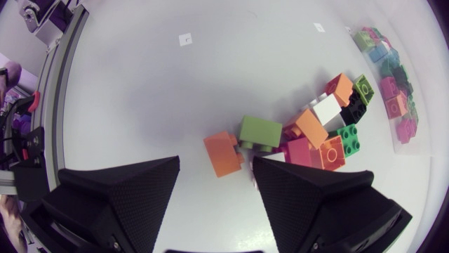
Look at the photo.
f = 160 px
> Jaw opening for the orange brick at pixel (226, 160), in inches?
0.8 in.
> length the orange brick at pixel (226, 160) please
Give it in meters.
0.030 m.
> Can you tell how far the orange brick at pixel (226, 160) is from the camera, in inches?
4.5 in.
